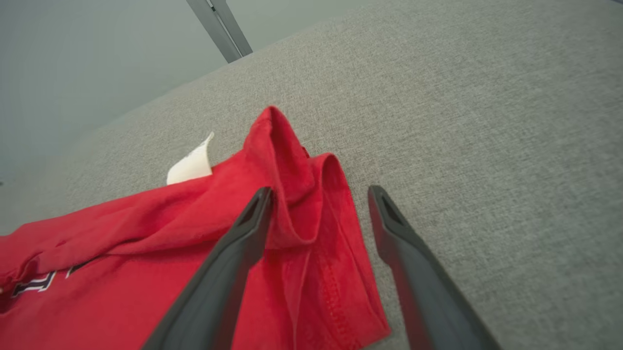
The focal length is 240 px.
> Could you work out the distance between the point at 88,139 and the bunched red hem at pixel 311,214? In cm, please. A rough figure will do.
40 centimeters
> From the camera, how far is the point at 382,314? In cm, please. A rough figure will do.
10 centimeters
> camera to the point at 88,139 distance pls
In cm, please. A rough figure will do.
34 centimeters
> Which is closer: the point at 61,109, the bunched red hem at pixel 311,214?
The bunched red hem at pixel 311,214
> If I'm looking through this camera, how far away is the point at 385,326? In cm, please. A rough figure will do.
10 centimeters
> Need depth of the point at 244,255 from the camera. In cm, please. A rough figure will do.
8 centimeters
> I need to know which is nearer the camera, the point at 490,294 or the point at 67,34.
The point at 490,294
